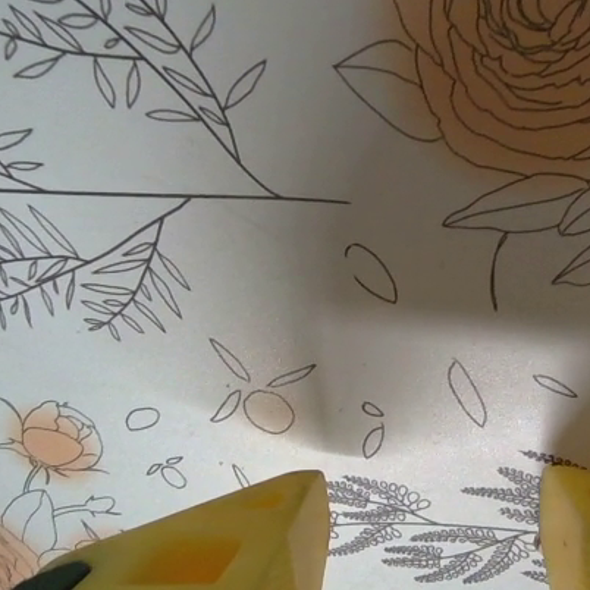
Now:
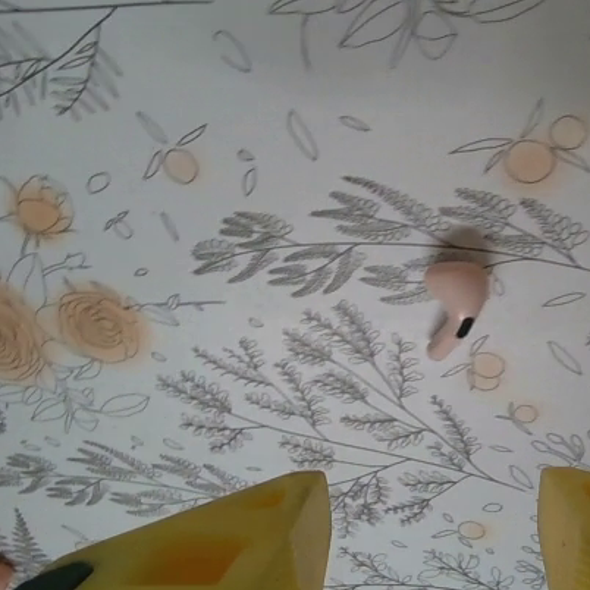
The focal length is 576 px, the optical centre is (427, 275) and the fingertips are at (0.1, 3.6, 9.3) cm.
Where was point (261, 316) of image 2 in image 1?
out of view
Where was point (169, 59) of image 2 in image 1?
[268, 275]
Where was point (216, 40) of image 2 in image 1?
[348, 256]
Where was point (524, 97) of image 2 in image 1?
out of view
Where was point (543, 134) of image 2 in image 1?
out of view
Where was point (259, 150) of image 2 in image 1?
[393, 404]
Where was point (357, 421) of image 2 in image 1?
out of view
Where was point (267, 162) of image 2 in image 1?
[405, 420]
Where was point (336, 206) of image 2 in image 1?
[505, 485]
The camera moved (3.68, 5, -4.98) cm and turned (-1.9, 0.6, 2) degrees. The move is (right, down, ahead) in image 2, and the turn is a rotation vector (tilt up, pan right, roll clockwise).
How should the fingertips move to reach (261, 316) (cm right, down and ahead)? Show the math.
In image 1: out of view, so can't triangulate
Depth ≈ 16.7 cm
Right of the camera = (x − centre x) × depth / focal length = (261 − 427) × 16.7 / 576 = -4.8 cm
Down from the camera = (y − centre y) × depth / focal length = (316 − 275) × 16.7 / 576 = 1.2 cm
Offset = (right, down, depth) − fingertips = (-4.8, 1.2, 16.7) − (0.1, 3.6, 9.3) = (-4.9, -2.4, 7.4) cm
Between the fingers? no
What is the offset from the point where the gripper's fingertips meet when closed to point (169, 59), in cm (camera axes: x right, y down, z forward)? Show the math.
In image 1: (268, 275)
Lens distortion: small
Without the rotation = (268, 275) rotated by (1.9, -0.6, -2) degrees = (261, 262)
Shift in y = 262 − 59 = 203 px
Pixels from centre = 262 − 275 = -13 px
Depth = (focal length × move down − pixels from centre × move ahead) / shift = (576 × 5 − (-13) × (-4.98)) / 203 = (2880 − 64.74) / 203 = 2815.26 / 203 = 13.9 cm
Right of the camera = (x − centre x) × depth / focal length = (169 − 427) × 13.9 / 576 = -6.2 cm
Down from the camera = (y − centre y) × depth / focal length = (59 − 275) × 13.9 / 576 = -5.2 cm
Offset = (right, down, depth) − fingertips = (-6.2, -5.2, 13.9) − (0.1, 3.6, 9.3) = (-6.3, -8.8, 4.6) cm
Between the fingers? no
